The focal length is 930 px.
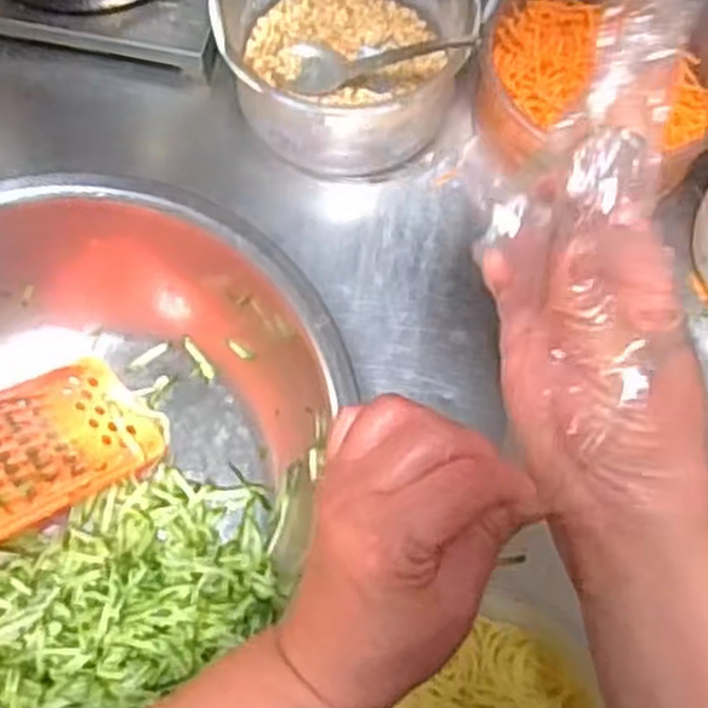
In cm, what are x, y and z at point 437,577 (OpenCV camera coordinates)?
(3.0, 8.1, 33.6)

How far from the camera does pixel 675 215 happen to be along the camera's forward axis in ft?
2.204

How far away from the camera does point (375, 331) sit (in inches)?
25.02

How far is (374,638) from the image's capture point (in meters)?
0.320

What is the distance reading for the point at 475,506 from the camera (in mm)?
326

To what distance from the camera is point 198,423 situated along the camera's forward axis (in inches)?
24.16

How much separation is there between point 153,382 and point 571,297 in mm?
380

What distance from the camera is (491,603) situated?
0.526 m

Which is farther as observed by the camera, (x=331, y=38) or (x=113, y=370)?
(x=331, y=38)

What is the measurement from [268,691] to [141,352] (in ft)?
1.119

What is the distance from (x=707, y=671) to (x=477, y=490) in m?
0.102

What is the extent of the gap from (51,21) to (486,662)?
1.832 ft

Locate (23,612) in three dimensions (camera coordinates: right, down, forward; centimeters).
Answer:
(-19.7, 15.4, 55.3)

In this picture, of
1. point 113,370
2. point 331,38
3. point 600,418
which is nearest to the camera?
point 600,418

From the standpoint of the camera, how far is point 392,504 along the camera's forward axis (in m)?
0.322

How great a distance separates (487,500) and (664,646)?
8.2 cm

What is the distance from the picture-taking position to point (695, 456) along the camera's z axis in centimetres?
33.1

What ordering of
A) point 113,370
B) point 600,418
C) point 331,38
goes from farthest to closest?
1. point 331,38
2. point 113,370
3. point 600,418

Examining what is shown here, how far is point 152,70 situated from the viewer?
0.738 m

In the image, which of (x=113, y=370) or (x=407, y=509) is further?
(x=113, y=370)

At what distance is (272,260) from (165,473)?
0.163 metres

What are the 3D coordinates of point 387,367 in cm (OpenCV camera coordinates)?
(2.2, 1.0, 62.4)
